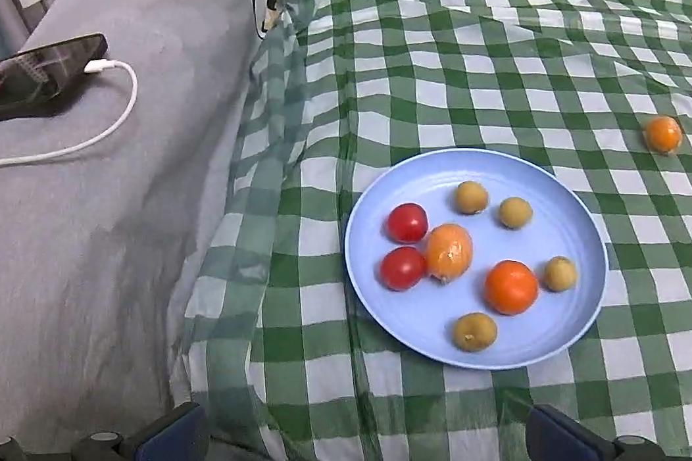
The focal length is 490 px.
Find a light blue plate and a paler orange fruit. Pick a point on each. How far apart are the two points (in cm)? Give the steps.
Light blue plate: pixel (585, 244), depth ≈ 35.4 cm
Paler orange fruit: pixel (450, 252), depth ≈ 33.8 cm
Difference in the image plane ≈ 11.1 cm
Depth difference = 35.4 - 33.8 = 1.6 cm
Total distance = √(difference in the image plane² + depth difference²) = √(11.1² + 1.6²) = 11.2 cm
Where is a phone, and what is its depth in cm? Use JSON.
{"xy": [22, 83], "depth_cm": 25.6}
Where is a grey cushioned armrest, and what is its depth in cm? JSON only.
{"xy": [54, 218], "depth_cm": 23.4}
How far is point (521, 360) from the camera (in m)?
0.31
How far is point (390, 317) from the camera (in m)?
0.34
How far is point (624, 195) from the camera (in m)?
0.40
